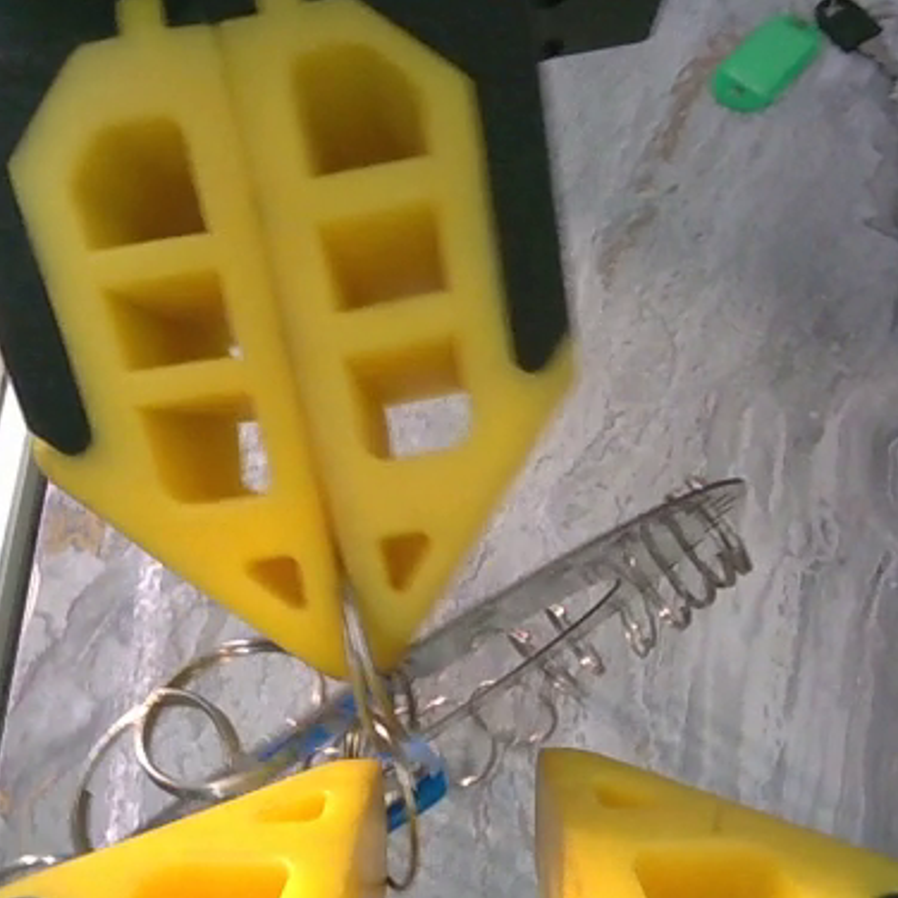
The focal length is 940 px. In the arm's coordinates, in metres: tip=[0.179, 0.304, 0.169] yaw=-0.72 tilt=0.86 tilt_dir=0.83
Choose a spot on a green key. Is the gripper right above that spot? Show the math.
Green key: at (765, 63)
Where the gripper would land: (449, 838)
Gap right in the picture ≈ 0.112 m
Gap up in the picture ≈ 0.245 m
Picture right, in the arm's axes = (cos(yaw), sin(yaw)) = (cos(-0.72), sin(-0.72)) = (0.752, -0.659)
Picture up, in the arm's axes = (-sin(yaw), cos(yaw)) = (0.659, 0.752)
Move = gap right · picture right + gap up · picture up = 0.112 · (0.752, -0.659) + 0.245 · (0.659, 0.752) = (0.246, 0.110) m
Target = tip + move = (0.179, 0.304) + (0.246, 0.110) = (0.425, 0.414) m
Length of the move = √(0.246² + 0.110²) = 0.269 m
Lined up (within 0.02 m)? 0.269 ≥ 0.02, so no
